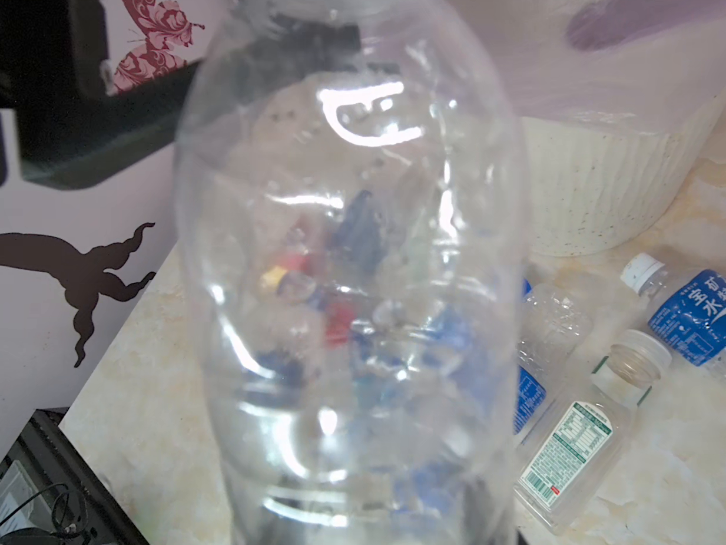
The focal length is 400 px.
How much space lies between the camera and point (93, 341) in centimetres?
69.5

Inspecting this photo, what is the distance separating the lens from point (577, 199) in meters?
0.31

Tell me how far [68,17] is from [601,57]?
20.8 centimetres

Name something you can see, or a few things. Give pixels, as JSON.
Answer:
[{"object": "clear bottle", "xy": [354, 311]}]

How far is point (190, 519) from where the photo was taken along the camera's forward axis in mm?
464

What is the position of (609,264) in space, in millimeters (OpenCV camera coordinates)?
(248, -7, 384)

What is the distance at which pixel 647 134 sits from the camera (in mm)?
204

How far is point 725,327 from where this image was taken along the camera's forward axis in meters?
0.28

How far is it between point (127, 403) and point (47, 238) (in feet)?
0.84

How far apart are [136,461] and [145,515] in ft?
0.22

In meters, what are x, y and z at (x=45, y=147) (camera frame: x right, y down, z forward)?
(-0.070, -0.026, 0.092)

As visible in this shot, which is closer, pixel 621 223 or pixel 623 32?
pixel 623 32

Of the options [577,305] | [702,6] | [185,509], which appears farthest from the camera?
[185,509]

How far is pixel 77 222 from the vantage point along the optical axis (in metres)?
0.63

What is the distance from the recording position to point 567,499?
10.95 inches

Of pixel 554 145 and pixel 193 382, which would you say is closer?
pixel 554 145

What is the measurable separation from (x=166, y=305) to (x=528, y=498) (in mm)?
557

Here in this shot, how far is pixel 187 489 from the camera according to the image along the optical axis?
0.48 meters
